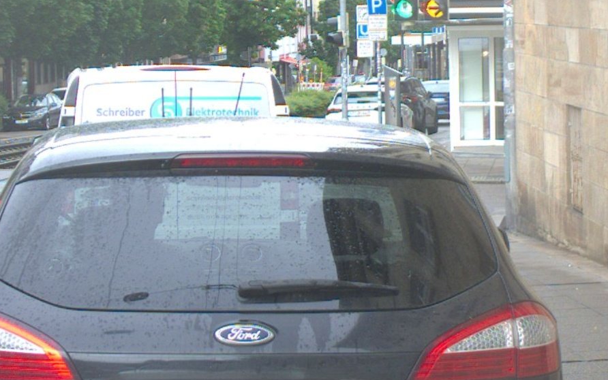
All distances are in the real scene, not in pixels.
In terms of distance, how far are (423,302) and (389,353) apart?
149 millimetres

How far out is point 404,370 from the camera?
5584mm

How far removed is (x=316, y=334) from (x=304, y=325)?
4 cm

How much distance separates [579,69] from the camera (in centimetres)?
2149

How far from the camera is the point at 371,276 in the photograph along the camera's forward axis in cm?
559

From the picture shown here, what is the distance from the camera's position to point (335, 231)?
5548 millimetres

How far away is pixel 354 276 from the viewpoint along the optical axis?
5.60m

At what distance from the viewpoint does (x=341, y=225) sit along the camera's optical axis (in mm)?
5644

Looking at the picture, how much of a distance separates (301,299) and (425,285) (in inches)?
11.7

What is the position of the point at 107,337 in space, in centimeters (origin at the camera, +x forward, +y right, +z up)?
(552, -47, -35)

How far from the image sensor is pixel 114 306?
5581 millimetres

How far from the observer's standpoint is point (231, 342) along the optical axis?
5.54m

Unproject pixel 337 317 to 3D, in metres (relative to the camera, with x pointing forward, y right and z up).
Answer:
(5.55, 0.08, -0.30)

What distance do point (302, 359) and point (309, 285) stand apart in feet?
0.59

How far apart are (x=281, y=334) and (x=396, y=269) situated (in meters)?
0.33

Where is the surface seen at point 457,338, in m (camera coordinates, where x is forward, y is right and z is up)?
(5.62, 0.37, -0.35)

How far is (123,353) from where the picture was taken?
5.54 m
